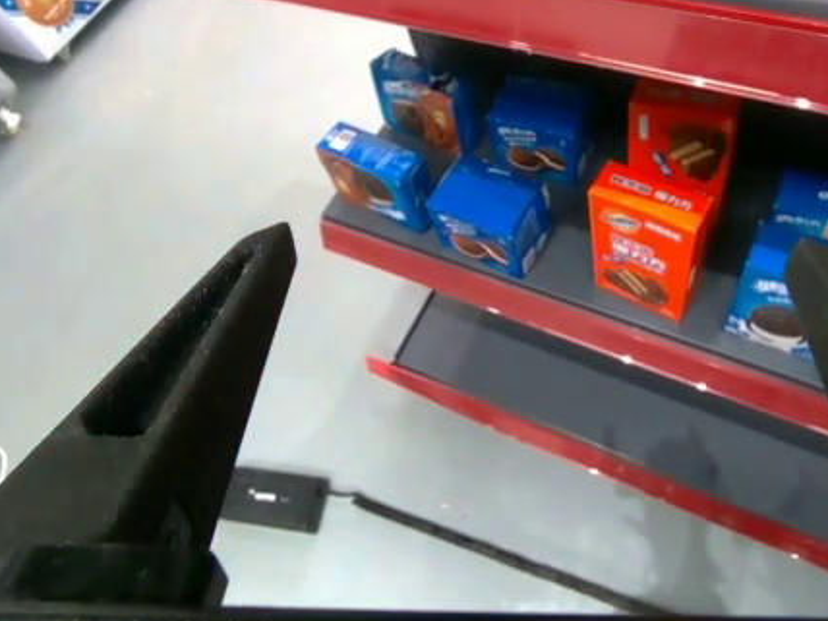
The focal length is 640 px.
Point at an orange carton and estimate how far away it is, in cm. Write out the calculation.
Location: (650, 213)
Opposite edges: (591, 221), (700, 261)
Size in pixels = √((700 - 591)² + (261 - 221)²) = 116 px
Actual size ≈ 10.6 cm
Distance from the camera = focal length · actual size / size in pixels = 640 · 10.6 / 116 = 58.5 cm
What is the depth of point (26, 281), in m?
1.61
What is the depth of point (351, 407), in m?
1.23
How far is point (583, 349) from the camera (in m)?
1.14
